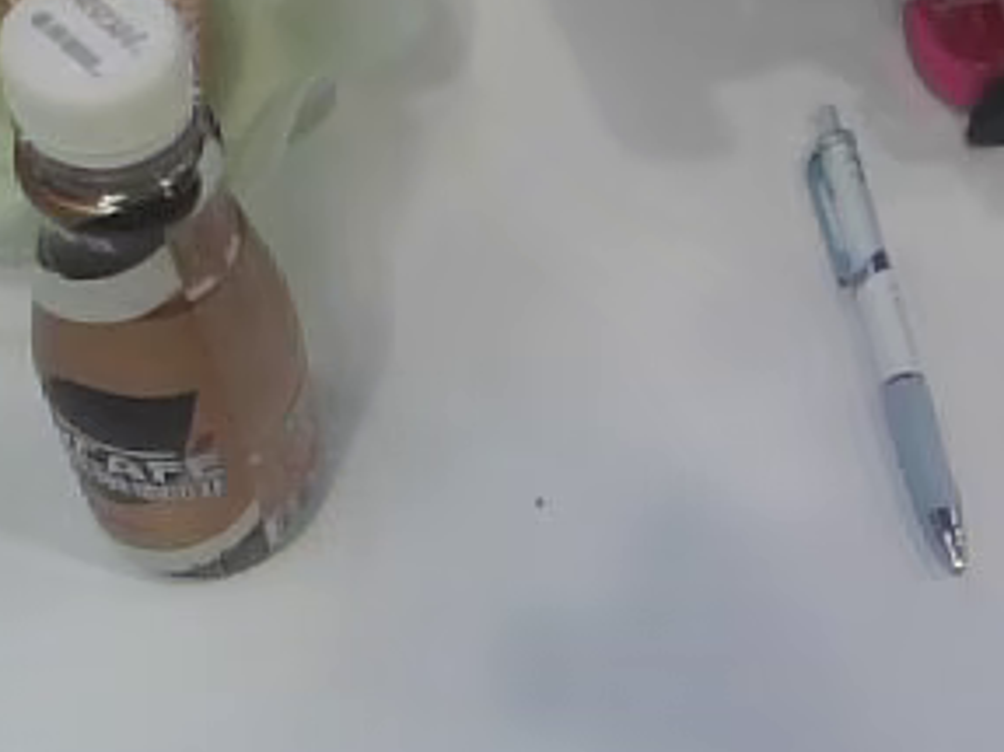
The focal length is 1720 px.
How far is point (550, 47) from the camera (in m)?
0.513
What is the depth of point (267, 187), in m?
0.485
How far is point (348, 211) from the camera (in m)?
0.481
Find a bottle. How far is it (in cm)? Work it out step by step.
Pixel: (169, 348)
Endpoints: (36, 312), (258, 237)
Size in the image = √((258 - 36)² + (312 - 237)²) = 234 px
Actual size ≈ 4.6 cm
Distance from the camera = focal length · actual size / size in the image = 1720 · 4.6 / 234 = 33.8 cm
